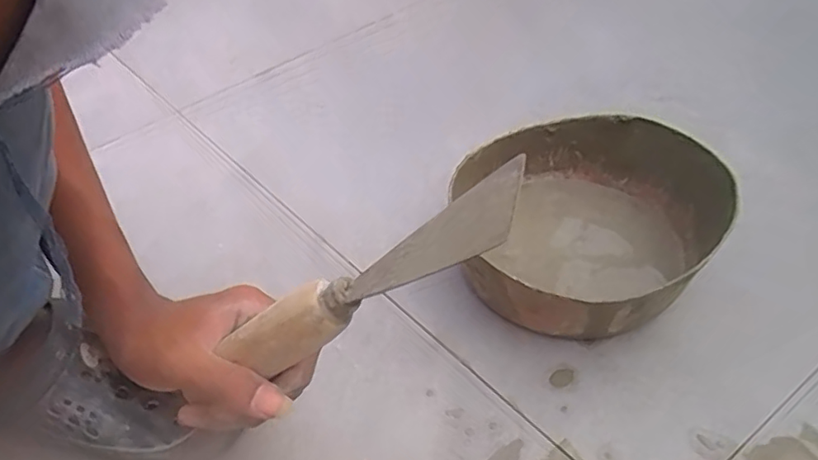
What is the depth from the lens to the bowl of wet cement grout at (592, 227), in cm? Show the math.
Edge pixels: (448, 197), (738, 197)
True size across the line of sight ≈ 21.9 cm
Size in the image = 738 − 448 = 290 px
Focal length ≈ 600 px
Depth = focal length × true size / size in the image = 600 × 21.9 / 290 = 45.3 cm
